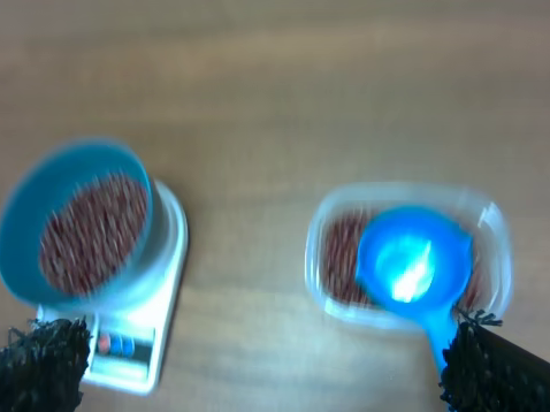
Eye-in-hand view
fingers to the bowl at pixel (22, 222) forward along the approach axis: 27 centimetres.
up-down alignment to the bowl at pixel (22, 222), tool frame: Down 11 centimetres.
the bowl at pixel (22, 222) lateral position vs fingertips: Left 26 centimetres.
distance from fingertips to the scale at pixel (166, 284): 32 centimetres.
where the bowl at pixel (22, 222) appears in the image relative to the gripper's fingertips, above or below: Above.
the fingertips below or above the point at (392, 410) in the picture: Above.
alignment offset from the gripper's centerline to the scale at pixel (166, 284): Left 11 centimetres, down 17 centimetres.
